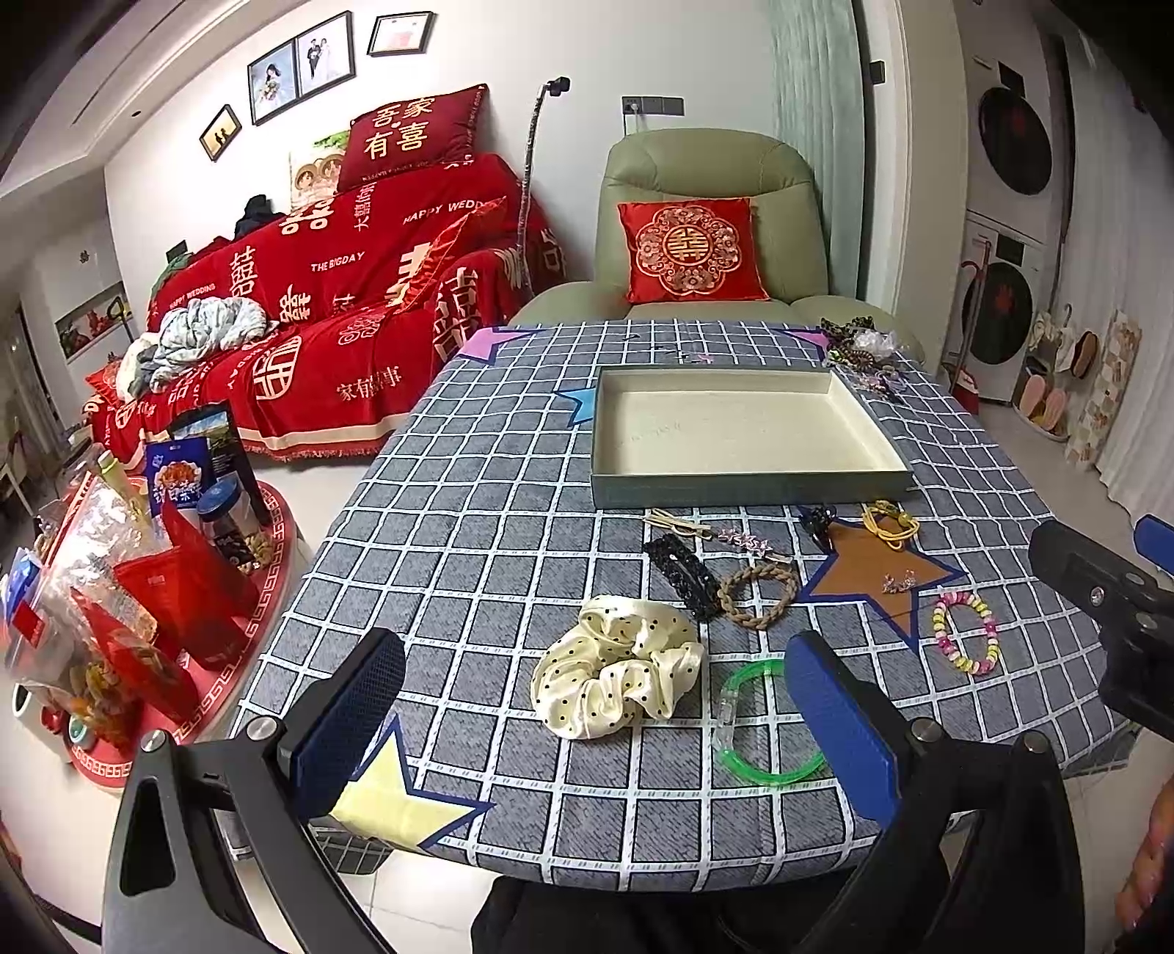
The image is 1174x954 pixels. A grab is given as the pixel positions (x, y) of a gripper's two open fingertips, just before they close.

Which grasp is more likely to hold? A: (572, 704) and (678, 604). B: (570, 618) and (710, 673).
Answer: B

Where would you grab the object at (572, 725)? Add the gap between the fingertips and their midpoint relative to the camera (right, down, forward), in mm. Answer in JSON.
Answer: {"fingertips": [[561, 627], [700, 691]], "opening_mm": 90, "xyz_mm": [20, 88, 244]}

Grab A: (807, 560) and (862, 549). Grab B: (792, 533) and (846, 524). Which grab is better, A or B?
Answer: B

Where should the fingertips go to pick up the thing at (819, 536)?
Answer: [[790, 520], [840, 539]]

